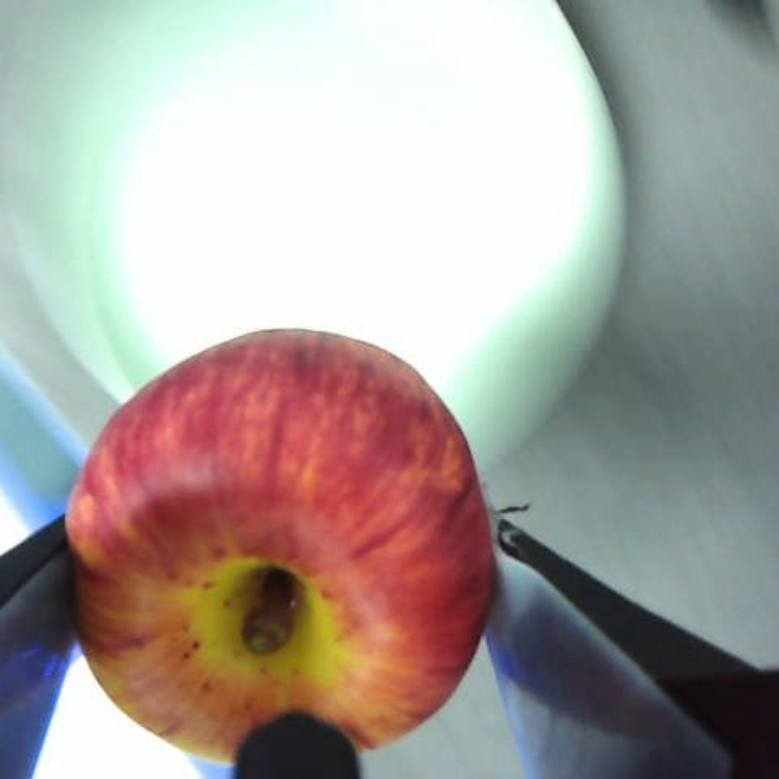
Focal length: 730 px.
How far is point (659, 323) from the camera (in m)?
0.244
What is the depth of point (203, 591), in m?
0.108
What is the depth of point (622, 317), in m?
0.248
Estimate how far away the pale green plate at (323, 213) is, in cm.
28.5
